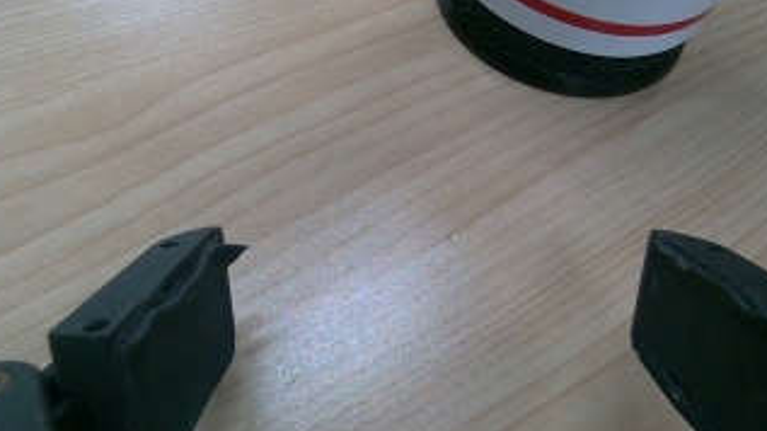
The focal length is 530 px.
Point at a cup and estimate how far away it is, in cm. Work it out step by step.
Pixel: (579, 32)
Opposite edges: (456, 36), (690, 36)
Size in the image = 690 − 456 = 234 px
Real size ≈ 6.6 cm
Distance = focal length × real size ÷ size in the image = 530 × 6.6 ÷ 234 = 14.9 cm
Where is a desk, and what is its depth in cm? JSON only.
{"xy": [373, 219], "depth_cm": 12.8}
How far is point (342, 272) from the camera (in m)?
0.12
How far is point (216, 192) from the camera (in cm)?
12.6
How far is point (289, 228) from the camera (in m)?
0.12
